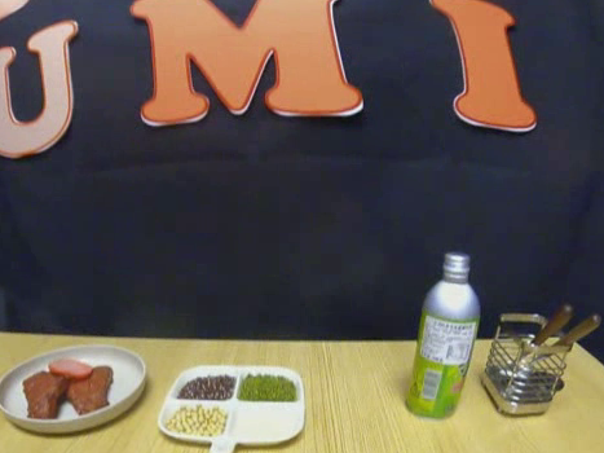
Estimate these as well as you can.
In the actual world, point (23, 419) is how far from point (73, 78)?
~71.8 centimetres

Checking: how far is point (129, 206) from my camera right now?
~74.8 centimetres

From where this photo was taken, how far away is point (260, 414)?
~38.7 centimetres

